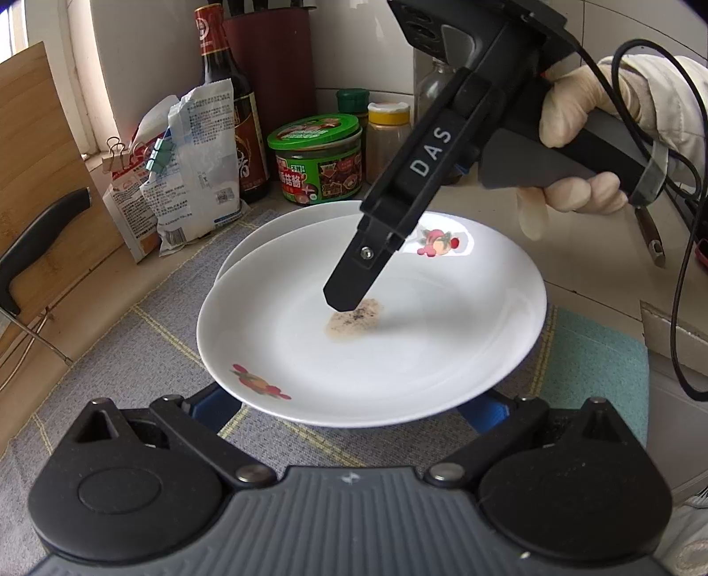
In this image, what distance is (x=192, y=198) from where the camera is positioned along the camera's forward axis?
0.958ft

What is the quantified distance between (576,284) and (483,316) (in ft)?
0.56

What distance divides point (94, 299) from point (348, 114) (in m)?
0.35

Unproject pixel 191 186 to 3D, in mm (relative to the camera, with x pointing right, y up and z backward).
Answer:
(-159, 109, -287)

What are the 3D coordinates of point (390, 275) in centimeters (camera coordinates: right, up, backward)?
(2.2, 1.2, -19.2)

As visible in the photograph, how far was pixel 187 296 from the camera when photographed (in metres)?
0.26

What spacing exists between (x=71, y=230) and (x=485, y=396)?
31.9 centimetres

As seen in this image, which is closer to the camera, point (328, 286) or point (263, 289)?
point (328, 286)

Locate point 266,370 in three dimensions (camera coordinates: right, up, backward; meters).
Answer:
(-0.037, -0.032, -0.138)

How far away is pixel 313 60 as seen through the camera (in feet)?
1.19

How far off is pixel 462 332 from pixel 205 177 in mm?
280

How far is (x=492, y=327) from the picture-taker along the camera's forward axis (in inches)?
5.50

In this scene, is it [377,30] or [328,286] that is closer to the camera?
[328,286]

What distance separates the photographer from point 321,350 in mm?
153

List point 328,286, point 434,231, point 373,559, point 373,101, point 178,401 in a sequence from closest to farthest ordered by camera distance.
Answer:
point 373,559 < point 178,401 < point 328,286 < point 434,231 < point 373,101

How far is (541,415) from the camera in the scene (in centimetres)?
8.0

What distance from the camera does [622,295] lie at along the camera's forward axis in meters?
0.23

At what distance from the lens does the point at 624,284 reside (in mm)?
244

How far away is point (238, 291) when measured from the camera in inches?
6.55

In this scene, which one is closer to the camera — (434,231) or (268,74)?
(434,231)

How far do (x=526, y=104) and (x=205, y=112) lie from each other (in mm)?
282

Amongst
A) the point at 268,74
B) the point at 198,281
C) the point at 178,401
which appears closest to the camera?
the point at 178,401

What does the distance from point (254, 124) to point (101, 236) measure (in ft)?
0.65
